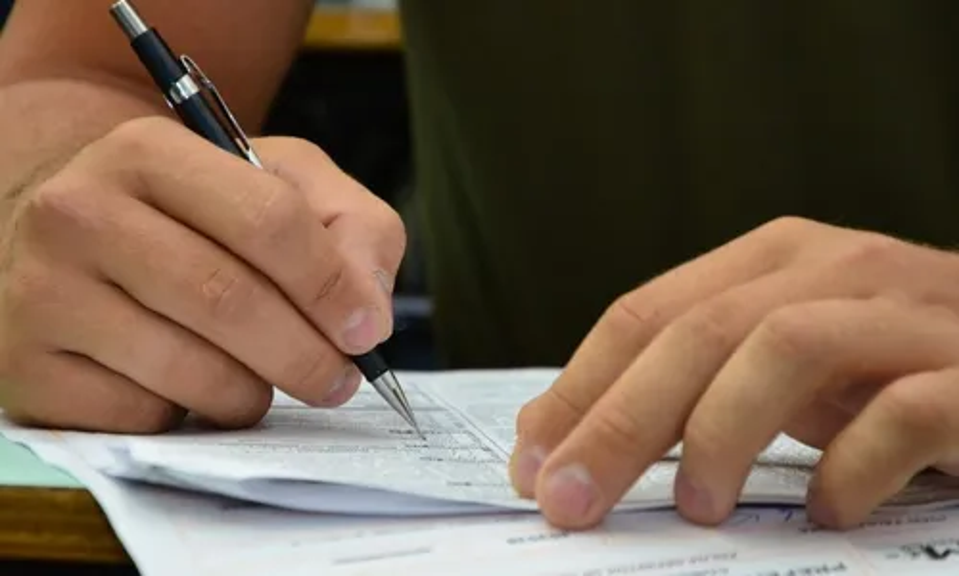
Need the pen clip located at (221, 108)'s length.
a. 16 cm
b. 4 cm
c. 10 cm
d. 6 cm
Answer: b.
